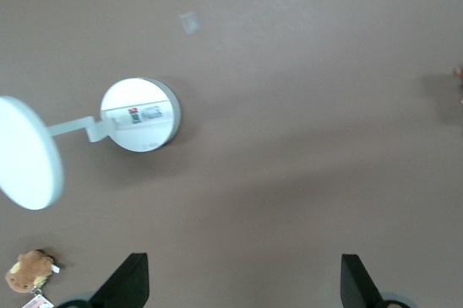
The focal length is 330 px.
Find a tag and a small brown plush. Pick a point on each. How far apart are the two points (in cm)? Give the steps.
Tag: at (39, 306), depth ≈ 62.9 cm
Small brown plush: at (28, 275), depth ≈ 58.3 cm
Difference across the image ≈ 8.1 cm
Depth difference = 62.9 - 58.3 = 4.6 cm
Straight-line distance = sqrt(difference across the image^2 + depth difference^2) = sqrt(8.1^2 + 4.6^2) = 9.3 cm
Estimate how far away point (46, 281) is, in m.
0.621
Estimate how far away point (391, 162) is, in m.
0.545
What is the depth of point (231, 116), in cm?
54.1
